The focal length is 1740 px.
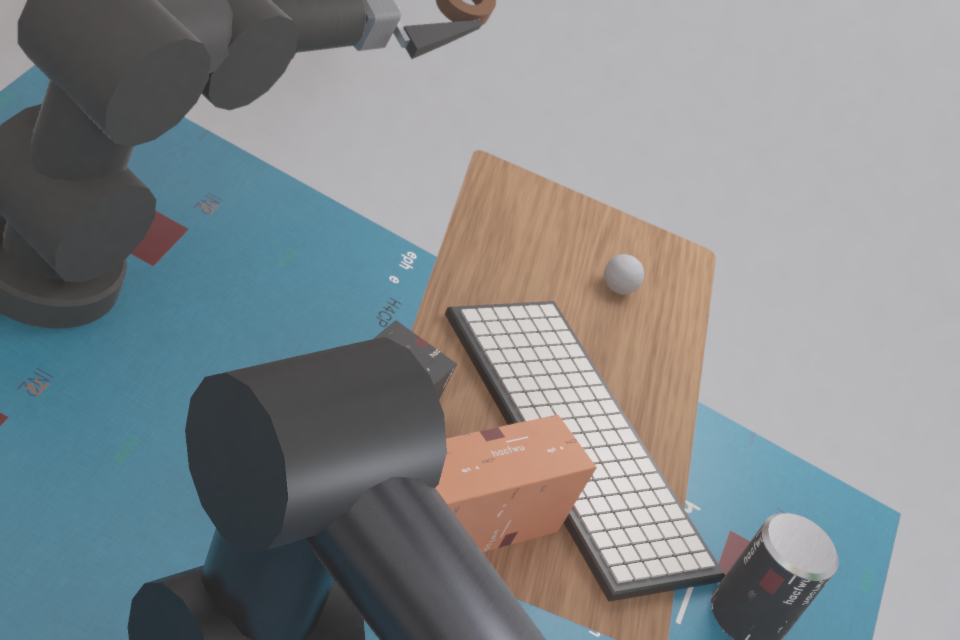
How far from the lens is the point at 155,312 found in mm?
1588

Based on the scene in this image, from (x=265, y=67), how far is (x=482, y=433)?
0.412 m

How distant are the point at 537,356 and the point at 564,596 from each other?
0.287 m

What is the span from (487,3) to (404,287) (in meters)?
0.307

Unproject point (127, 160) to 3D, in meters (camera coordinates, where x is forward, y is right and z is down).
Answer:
(1.476, -0.299, -0.135)

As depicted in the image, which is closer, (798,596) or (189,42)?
(189,42)

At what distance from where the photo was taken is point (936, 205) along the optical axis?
3632mm

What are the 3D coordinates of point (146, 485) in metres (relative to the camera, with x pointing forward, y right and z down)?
(1.436, -0.275, 0.137)

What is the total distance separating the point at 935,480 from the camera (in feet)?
9.655

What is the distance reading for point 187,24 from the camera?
146.9 centimetres

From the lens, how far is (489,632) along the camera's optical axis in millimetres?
1067

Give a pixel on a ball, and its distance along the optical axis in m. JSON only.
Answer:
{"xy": [624, 274], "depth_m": 1.842}

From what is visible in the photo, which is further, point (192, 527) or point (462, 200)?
point (462, 200)

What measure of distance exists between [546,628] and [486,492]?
13.7 centimetres

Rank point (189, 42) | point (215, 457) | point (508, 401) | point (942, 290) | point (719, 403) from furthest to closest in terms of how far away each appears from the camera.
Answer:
1. point (942, 290)
2. point (719, 403)
3. point (508, 401)
4. point (189, 42)
5. point (215, 457)

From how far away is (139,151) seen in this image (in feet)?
5.731

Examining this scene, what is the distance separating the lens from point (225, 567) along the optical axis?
3.603ft

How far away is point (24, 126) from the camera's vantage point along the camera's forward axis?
1.475 metres
